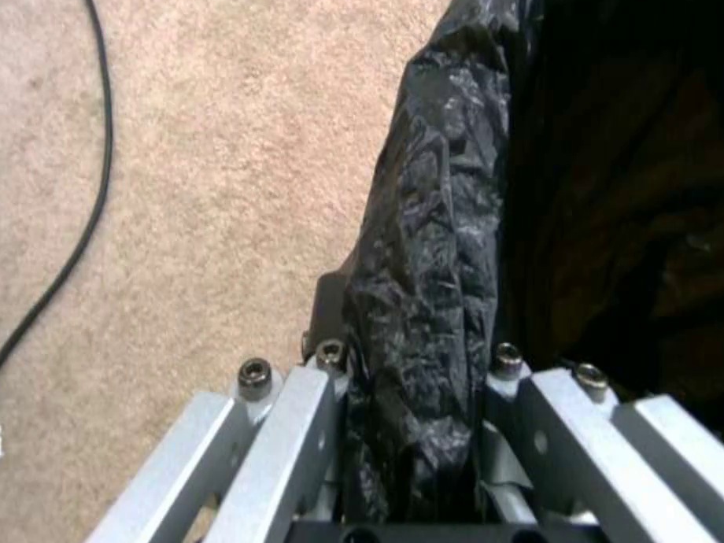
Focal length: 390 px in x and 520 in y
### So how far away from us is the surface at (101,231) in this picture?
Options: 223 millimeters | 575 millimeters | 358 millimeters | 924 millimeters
358 millimeters

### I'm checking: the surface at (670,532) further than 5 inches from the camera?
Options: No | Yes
No

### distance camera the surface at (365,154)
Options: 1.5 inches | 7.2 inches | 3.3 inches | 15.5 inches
15.5 inches

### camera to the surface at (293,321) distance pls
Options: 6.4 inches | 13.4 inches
13.4 inches

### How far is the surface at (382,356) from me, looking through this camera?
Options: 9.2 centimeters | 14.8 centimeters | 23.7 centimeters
9.2 centimeters

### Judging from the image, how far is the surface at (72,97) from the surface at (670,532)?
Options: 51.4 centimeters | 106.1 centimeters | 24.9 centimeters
51.4 centimeters

